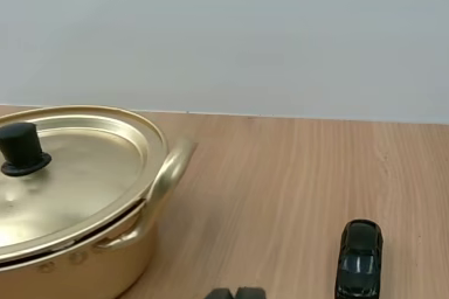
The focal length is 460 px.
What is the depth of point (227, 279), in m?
0.30
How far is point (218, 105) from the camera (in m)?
0.50
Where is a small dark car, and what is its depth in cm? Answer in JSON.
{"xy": [359, 262], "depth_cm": 28.3}
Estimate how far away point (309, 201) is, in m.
0.37
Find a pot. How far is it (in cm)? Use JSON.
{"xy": [36, 203], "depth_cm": 25.0}
